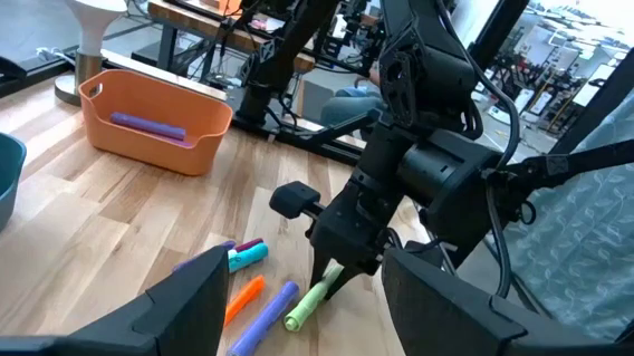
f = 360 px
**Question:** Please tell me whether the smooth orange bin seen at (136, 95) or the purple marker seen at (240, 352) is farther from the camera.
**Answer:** the smooth orange bin

